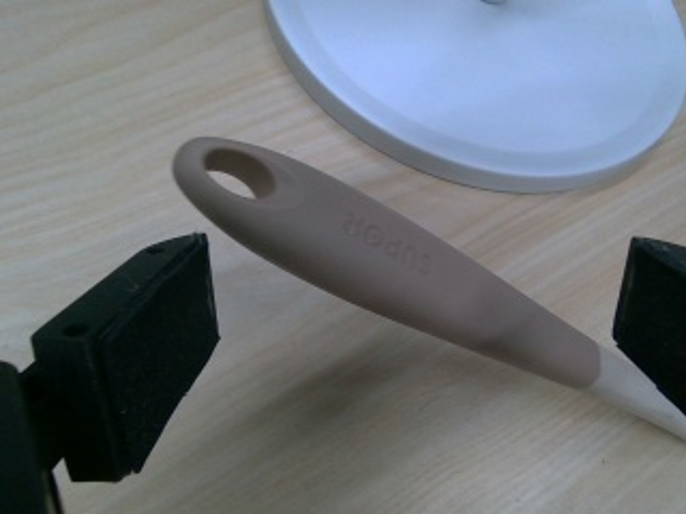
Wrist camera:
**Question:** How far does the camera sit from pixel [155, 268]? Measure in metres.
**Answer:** 0.084

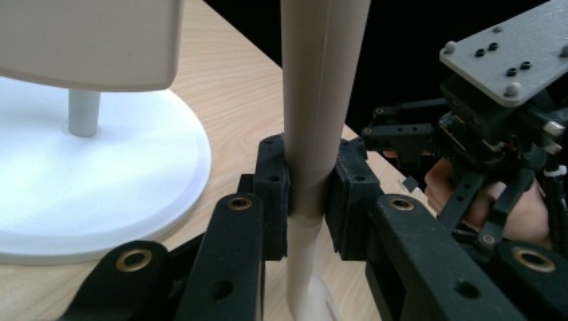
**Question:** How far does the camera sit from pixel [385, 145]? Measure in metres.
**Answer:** 0.225

